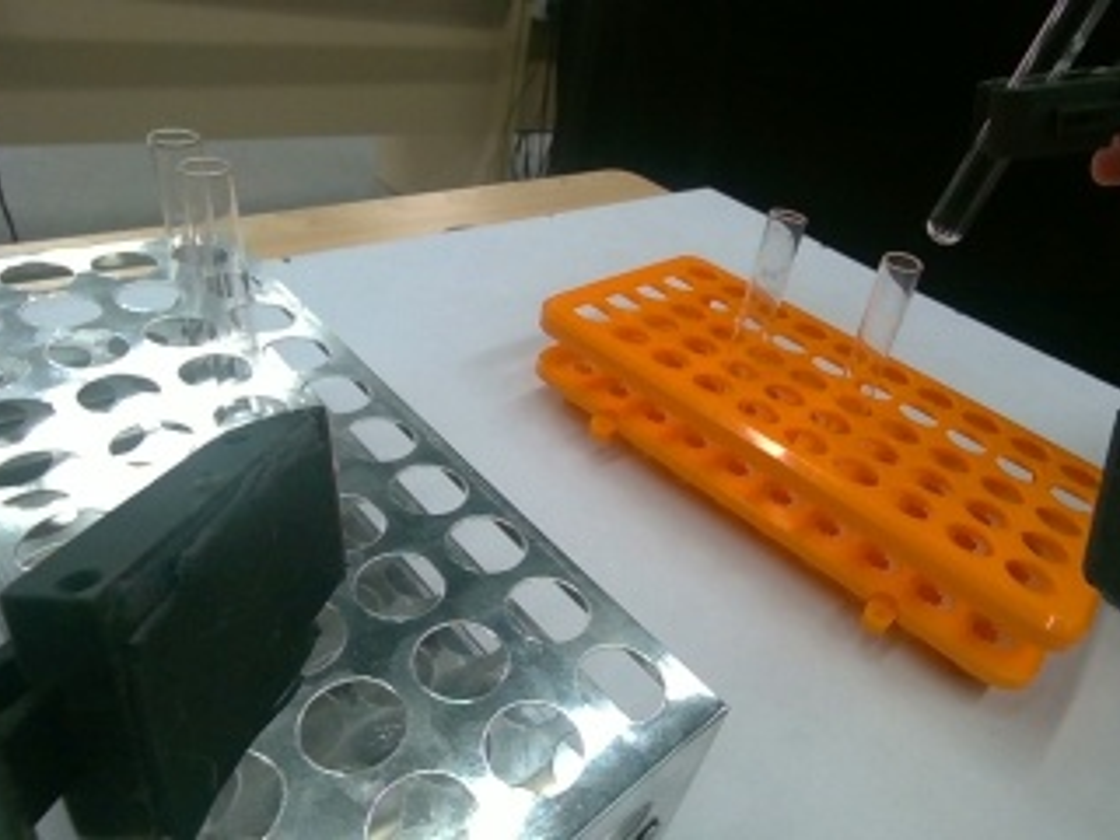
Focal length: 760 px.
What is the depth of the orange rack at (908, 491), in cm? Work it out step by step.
Physical size: about 23.7 cm
Edge pixels: (543, 314), (1094, 606)
Size in the image = sqrt((1094 - 543)^2 + (606 - 314)^2) = 624 px
Distance = focal length * physical size / size in the image = 760 * 23.7 / 624 = 28.9 cm
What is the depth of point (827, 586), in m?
0.30
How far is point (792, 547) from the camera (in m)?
0.29
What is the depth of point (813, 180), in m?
1.28
